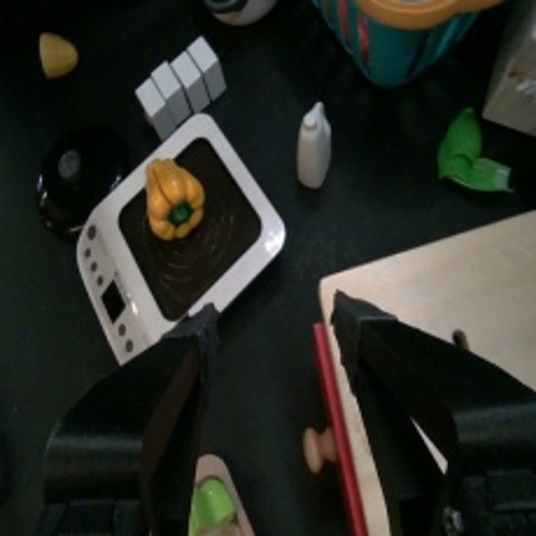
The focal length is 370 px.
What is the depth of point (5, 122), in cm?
47.2
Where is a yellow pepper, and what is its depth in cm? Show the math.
Location: (173, 196)
Edge pixels: (147, 200), (203, 200)
Size in pixels = 203 - 147 = 56 px
Real size ≈ 4.9 cm
Depth = focal length * real size / size in pixels = 370 * 4.9 / 56 = 32.4 cm
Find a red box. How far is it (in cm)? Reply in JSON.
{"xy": [343, 453], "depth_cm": 22.7}
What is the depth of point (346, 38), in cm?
38.5
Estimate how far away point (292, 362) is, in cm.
33.8
